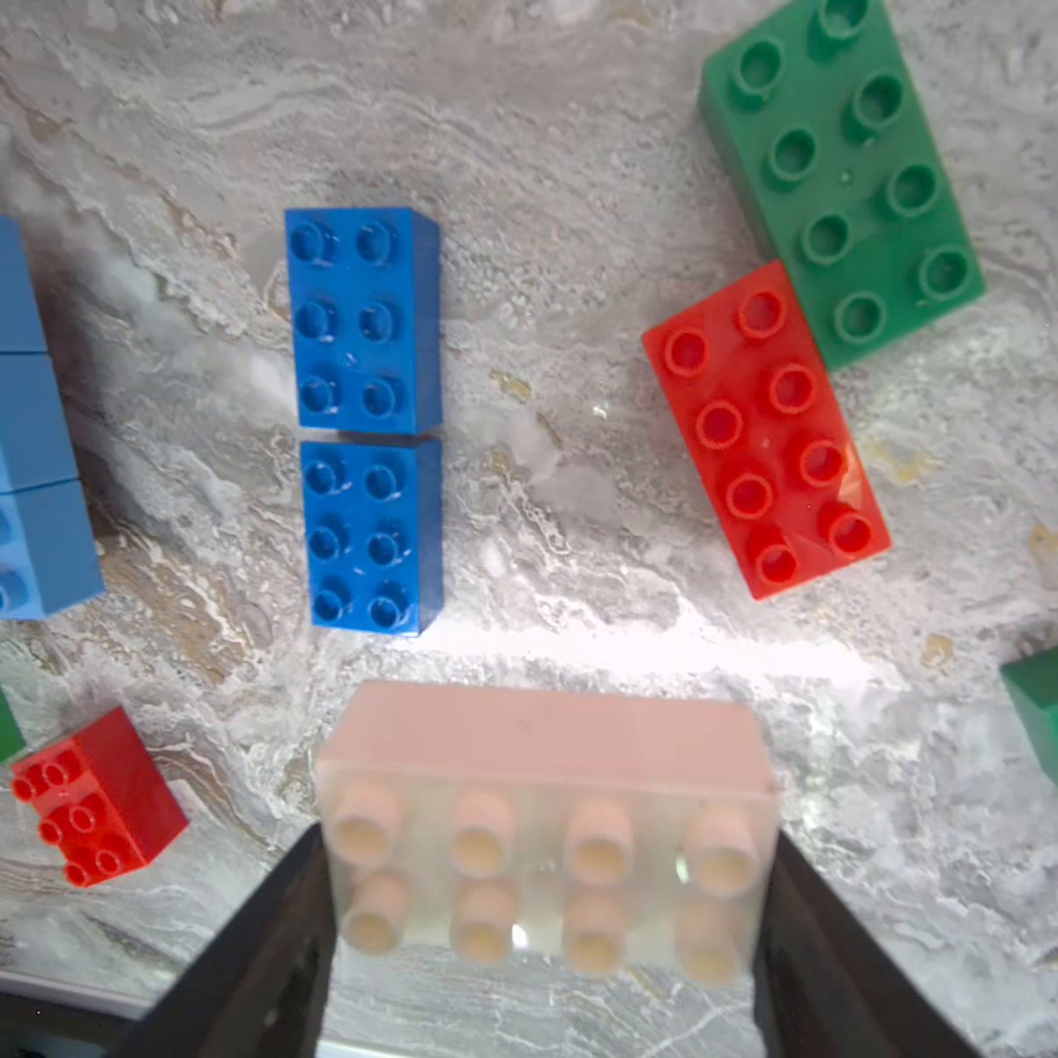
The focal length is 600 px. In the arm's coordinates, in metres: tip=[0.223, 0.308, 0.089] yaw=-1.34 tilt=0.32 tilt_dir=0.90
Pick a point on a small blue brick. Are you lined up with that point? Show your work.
Small blue brick: at (361, 255)
Spot straight below the gripper: (539, 857)
Gap right in the picture ≈ -0.053 m
Gap up in the picture ≈ 0.096 m
Picture right, in the arm's axes = (cos(yaw), sin(yaw)) = (cos(-1.34), sin(-1.34)) = (0.229, -0.973)
Picture up, in the arm's axes = (-sin(yaw), cos(yaw)) = (0.973, 0.229)
Move = gap right · picture right + gap up · picture up = -0.053 · (0.229, -0.973) + 0.096 · (0.973, 0.229) = (0.081, 0.074) m
Target = tip + move = (0.223, 0.308) + (0.081, 0.074) = (0.304, 0.382) m
Length of the move = √(0.081² + 0.074²) = 0.110 m
Lined up (within 0.02 m)? 0.110 ≥ 0.02, so no
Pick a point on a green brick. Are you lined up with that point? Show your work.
Green brick: at (808, 93)
Spot straight below the gripper: (539, 857)
Gap right in the picture ≈ 0.041 m
Gap up in the picture ≈ 0.121 m
Picture right, in the arm's axes = (cos(yaw), sin(yaw)) = (cos(-1.34), sin(-1.34)) = (0.229, -0.973)
Picture up, in the arm's axes = (-sin(yaw), cos(yaw)) = (0.973, 0.229)
Move = gap right · picture right + gap up · picture up = 0.041 · (0.229, -0.973) + 0.121 · (0.973, 0.229) = (0.127, -0.012) m
Target = tip + move = (0.223, 0.308) + (0.127, -0.012) = (0.350, 0.296) m
Length of the move = √(0.127² + (-0.012)²) = 0.128 m
Lined up (within 0.02 m)? 0.128 ≥ 0.02, so no
